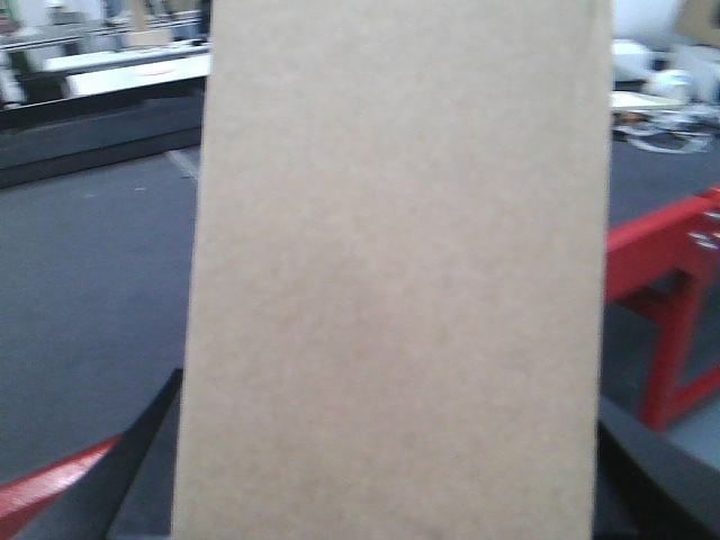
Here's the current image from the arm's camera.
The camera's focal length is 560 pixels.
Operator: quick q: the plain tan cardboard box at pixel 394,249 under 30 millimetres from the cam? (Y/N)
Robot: N.
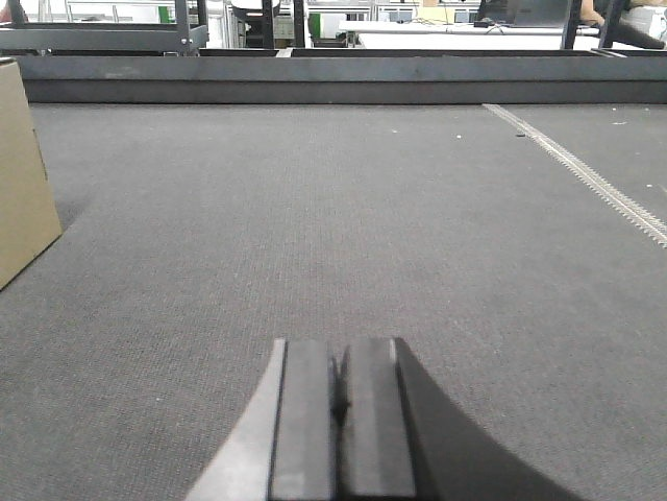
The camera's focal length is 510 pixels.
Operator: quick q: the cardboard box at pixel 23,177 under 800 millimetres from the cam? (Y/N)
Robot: Y.
